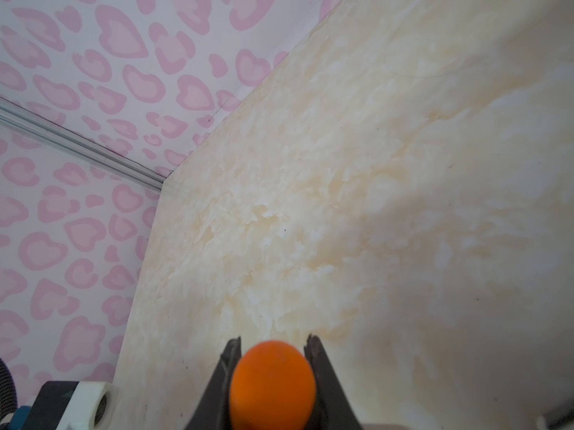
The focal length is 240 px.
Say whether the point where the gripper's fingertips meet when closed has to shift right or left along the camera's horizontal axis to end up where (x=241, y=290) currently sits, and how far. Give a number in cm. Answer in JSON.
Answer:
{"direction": "left", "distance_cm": 4.1}

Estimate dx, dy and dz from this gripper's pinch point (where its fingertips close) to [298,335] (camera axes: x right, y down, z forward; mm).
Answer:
(16, 37, 94)

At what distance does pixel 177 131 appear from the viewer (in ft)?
1.704

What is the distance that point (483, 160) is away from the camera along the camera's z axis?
14.6 centimetres

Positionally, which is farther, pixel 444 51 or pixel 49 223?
pixel 49 223

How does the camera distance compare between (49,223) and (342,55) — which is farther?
(49,223)

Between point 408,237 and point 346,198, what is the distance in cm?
5.7

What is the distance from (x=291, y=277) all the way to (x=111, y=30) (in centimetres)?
44.2

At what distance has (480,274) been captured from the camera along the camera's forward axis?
0.129 metres

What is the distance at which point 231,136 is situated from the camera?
1.310 feet

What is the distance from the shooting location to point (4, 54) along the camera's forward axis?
0.374 metres

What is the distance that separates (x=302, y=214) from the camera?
0.746ft

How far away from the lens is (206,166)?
1.412 feet

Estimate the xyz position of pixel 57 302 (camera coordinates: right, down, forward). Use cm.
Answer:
(-45.3, 16.2, 44.2)

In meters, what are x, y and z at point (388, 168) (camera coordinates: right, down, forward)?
(0.074, -0.032, 0.184)

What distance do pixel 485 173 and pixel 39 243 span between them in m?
0.681

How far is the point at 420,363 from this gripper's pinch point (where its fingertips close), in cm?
9.0

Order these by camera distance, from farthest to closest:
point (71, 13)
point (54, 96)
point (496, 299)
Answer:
point (54, 96) → point (71, 13) → point (496, 299)

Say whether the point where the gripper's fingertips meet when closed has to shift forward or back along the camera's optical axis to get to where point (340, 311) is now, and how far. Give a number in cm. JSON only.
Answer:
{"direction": "forward", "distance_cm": 7.8}

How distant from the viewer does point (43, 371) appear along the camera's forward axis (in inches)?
15.87

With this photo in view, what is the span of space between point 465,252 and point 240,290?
19.3 centimetres

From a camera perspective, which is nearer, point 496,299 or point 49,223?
point 496,299

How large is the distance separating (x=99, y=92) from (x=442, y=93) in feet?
1.816

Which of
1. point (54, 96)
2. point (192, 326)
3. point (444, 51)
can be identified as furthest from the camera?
point (54, 96)

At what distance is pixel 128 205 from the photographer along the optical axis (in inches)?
23.26

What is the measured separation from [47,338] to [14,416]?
36.7cm

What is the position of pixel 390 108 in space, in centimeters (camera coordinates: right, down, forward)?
(8.2, -8.0, 20.0)
